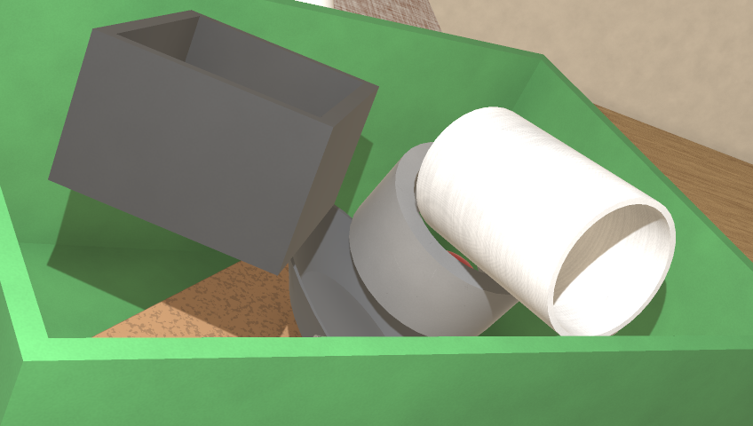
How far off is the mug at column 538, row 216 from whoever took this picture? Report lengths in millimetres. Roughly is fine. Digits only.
449
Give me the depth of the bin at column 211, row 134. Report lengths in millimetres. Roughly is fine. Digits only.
401
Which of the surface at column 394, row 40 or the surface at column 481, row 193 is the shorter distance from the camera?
surface at column 481, row 193
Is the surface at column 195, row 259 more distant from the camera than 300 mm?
yes
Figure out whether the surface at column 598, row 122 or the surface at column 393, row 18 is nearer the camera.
surface at column 598, row 122
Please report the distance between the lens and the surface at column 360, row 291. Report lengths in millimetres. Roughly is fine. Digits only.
571
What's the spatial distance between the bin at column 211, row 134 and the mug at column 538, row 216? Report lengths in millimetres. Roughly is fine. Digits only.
144
